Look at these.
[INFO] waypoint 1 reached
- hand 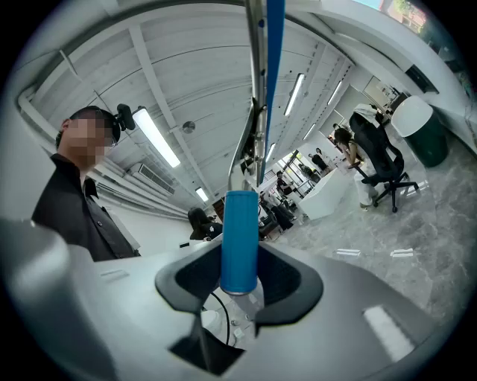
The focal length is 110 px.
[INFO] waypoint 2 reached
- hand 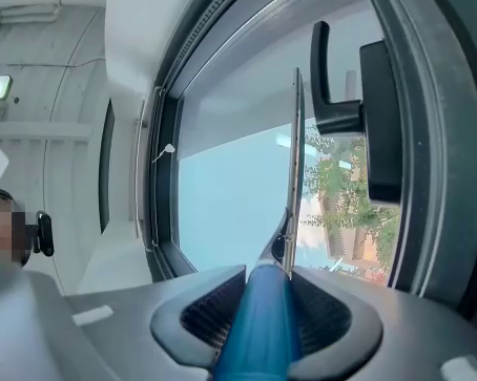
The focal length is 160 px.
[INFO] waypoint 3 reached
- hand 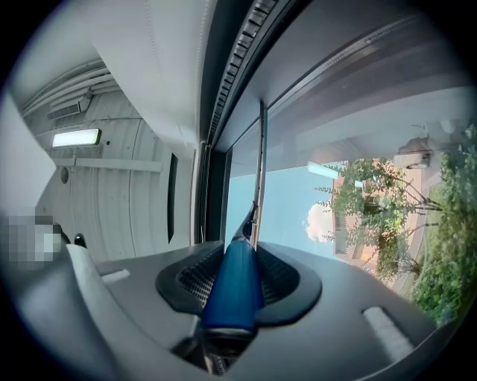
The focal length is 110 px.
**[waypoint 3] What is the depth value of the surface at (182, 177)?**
That's 1.02 meters.

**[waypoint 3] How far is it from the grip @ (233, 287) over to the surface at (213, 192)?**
They're about 0.38 meters apart.

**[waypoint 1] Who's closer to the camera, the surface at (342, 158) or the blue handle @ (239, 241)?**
That would be the blue handle @ (239, 241).

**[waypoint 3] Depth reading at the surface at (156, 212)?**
Roughly 1.18 meters.

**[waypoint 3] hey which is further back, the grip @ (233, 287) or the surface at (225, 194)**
The surface at (225, 194), I'd say.

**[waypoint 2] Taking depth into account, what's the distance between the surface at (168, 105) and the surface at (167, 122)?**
Best guess: 0.07 meters.

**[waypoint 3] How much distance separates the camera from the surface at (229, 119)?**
It's roughly 0.21 meters from the lens.

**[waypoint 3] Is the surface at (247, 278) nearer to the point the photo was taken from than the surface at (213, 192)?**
Yes.

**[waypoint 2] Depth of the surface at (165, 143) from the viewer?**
Depth: 0.63 meters.

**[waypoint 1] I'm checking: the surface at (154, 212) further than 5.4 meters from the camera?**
No.

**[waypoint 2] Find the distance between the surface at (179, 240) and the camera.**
The surface at (179, 240) sits about 0.65 meters away.

